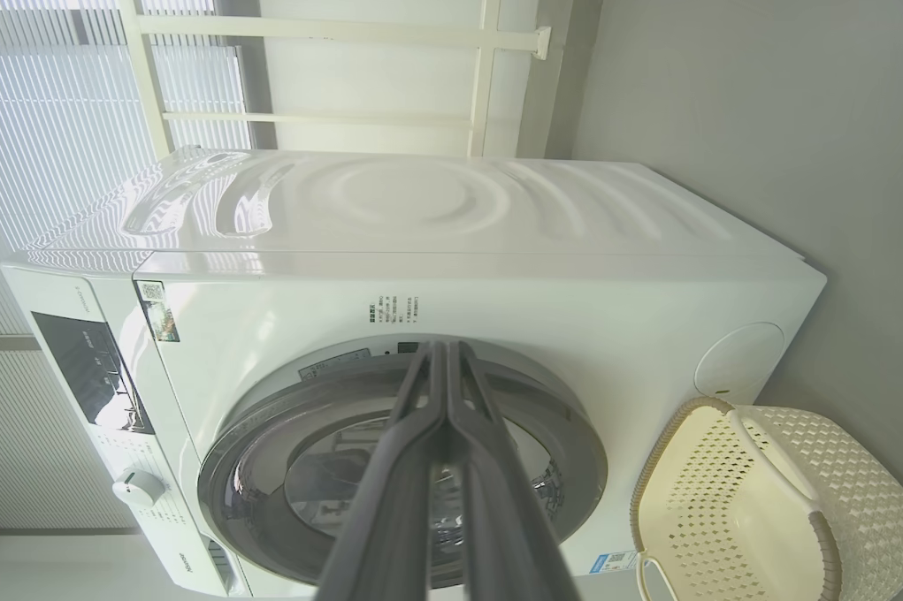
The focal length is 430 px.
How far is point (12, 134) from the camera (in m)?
1.292
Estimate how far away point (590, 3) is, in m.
0.959
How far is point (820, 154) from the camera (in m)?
0.474
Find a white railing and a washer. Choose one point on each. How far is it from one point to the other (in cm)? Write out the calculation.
White railing: at (483, 38), depth ≈ 112.0 cm
Washer: at (235, 299), depth ≈ 39.4 cm
Gap across the image ≈ 78.1 cm
Depth gap = 112.0 − 39.4 = 72.6 cm
Straight-line distance = √(gap across the image² + depth gap²) = √(78.1² + 72.6²) = 106.6 cm
